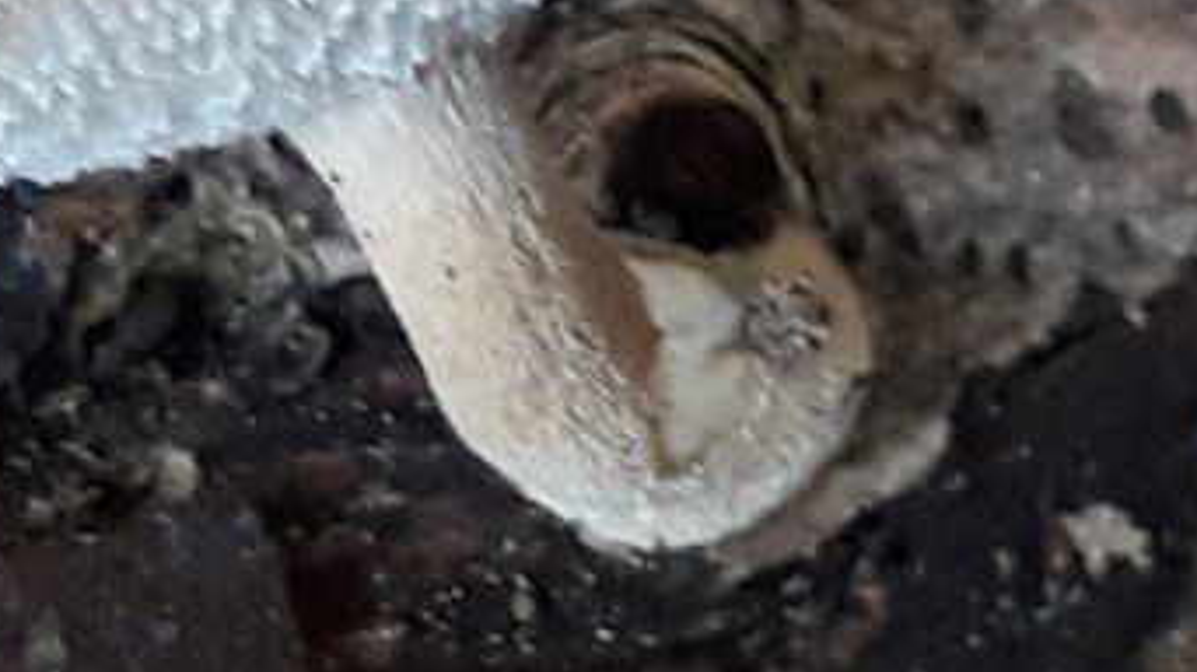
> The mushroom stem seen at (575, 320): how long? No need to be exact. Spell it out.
two centimetres
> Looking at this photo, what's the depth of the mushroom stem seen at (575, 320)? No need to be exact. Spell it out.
twelve centimetres
